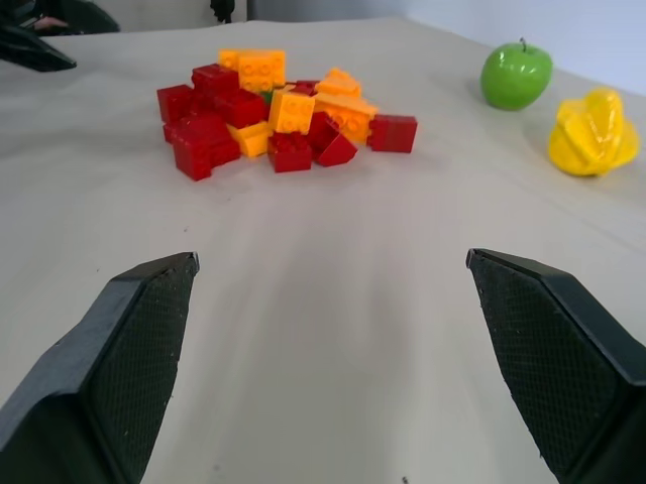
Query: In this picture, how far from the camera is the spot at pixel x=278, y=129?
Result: Around 0.334 m
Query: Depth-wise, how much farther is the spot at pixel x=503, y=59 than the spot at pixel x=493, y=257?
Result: Around 0.362 m
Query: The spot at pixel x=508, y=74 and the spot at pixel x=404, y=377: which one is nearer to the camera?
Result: The spot at pixel x=404, y=377
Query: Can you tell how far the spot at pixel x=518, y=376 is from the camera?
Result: Around 0.080 m
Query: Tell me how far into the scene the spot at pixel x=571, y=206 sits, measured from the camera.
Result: Around 0.315 m
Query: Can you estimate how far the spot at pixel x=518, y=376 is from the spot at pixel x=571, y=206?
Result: Around 0.292 m
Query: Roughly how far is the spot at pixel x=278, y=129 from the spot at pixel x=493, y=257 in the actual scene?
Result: Around 0.270 m
